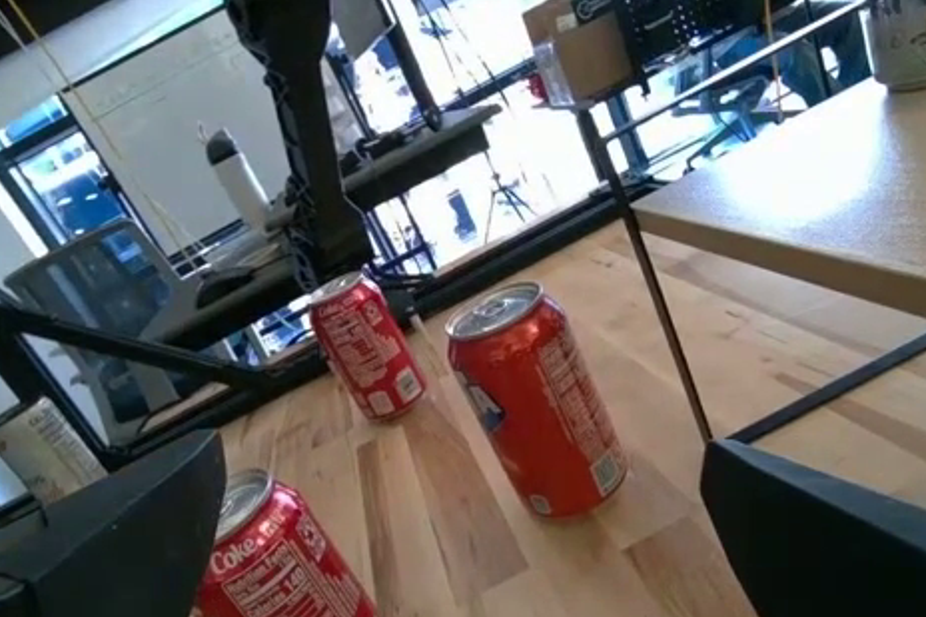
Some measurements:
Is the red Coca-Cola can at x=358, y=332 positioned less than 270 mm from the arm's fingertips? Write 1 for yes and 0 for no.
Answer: 0
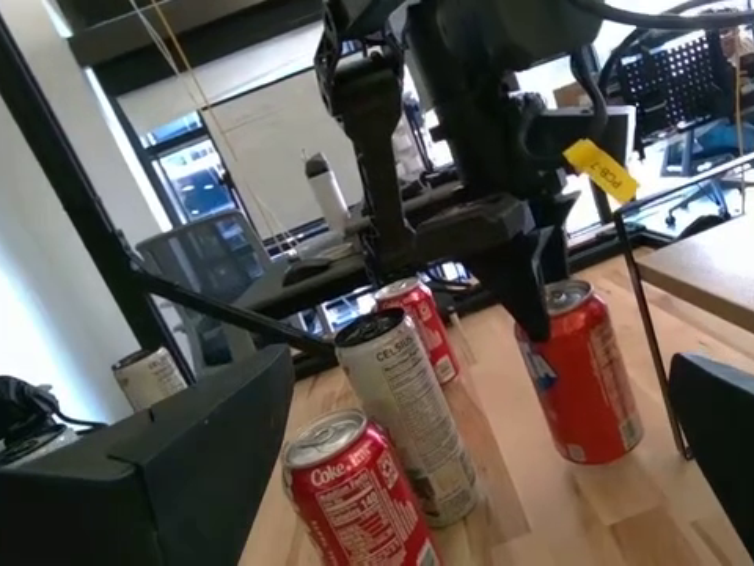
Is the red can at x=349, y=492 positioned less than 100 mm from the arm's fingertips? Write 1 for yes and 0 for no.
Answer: 0
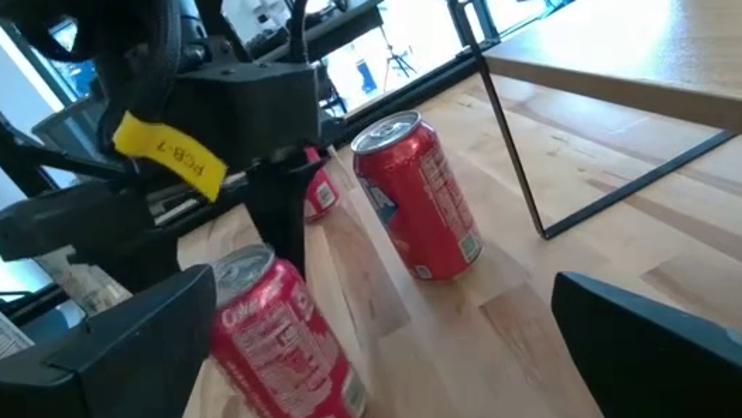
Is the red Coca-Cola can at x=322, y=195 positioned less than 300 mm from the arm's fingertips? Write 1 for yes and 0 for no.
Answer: 0
